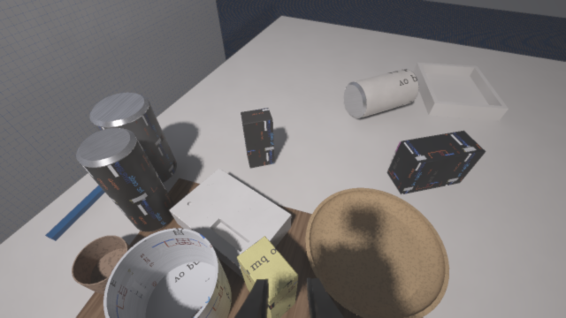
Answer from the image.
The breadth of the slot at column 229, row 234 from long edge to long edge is 1.5 cm.
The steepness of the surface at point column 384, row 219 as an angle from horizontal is 0 degrees.
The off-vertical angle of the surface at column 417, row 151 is 89 degrees.
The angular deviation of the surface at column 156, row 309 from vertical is 90 degrees.
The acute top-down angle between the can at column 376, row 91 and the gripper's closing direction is 23 degrees.
